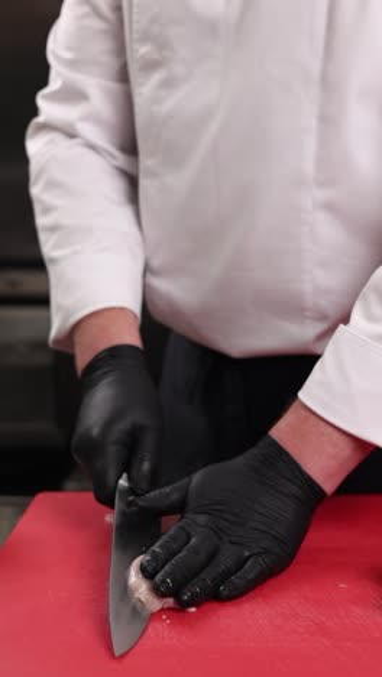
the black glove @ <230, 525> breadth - 10.0 cm
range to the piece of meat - 113.0 cm
